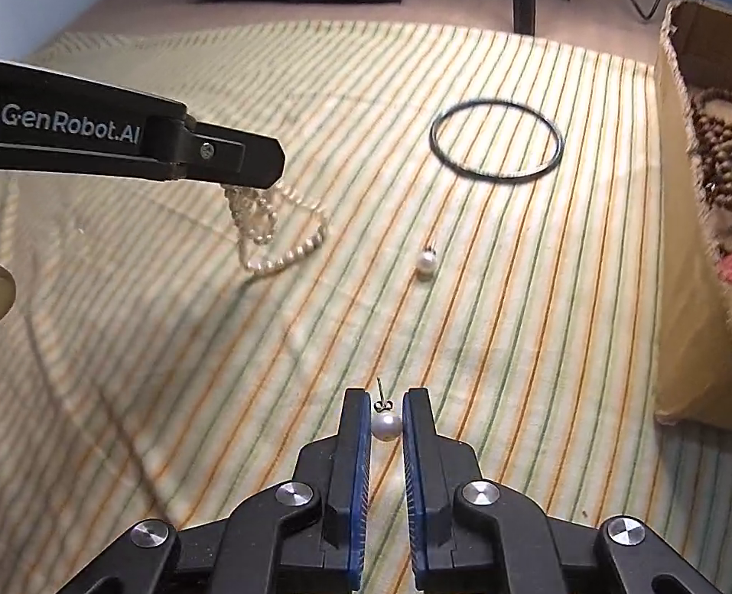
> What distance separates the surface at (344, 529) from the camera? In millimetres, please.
74 millimetres
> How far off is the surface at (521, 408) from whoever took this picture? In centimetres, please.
15.8 centimetres
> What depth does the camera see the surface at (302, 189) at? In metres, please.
0.224 metres
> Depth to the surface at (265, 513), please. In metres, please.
0.075 metres
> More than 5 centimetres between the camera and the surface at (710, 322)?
yes
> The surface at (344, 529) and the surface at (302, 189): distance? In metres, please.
0.178 metres
